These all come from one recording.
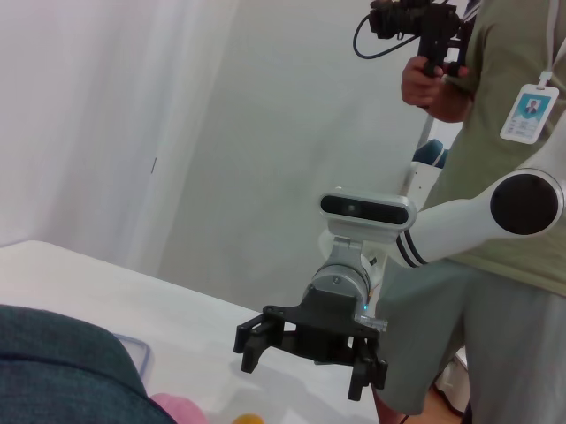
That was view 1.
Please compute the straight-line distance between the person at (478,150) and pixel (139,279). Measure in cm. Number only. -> 60.2
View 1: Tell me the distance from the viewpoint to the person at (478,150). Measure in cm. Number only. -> 90.3
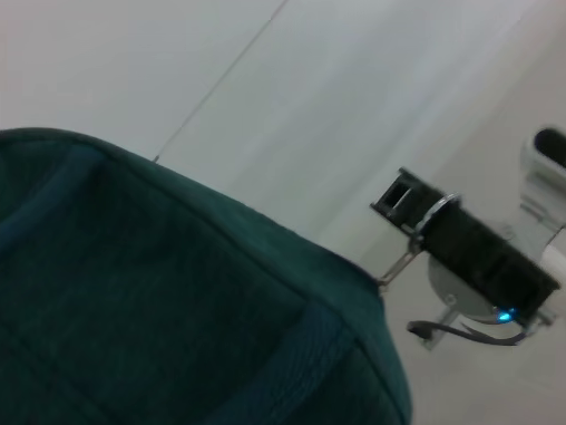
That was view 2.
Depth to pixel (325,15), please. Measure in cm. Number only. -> 76.7
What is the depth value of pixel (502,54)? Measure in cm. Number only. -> 135.4
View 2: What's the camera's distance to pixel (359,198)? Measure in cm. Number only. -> 130.7
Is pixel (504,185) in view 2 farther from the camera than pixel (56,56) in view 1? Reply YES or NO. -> YES
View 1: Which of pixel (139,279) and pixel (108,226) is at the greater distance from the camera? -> pixel (108,226)
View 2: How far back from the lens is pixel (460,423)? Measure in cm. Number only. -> 161.1
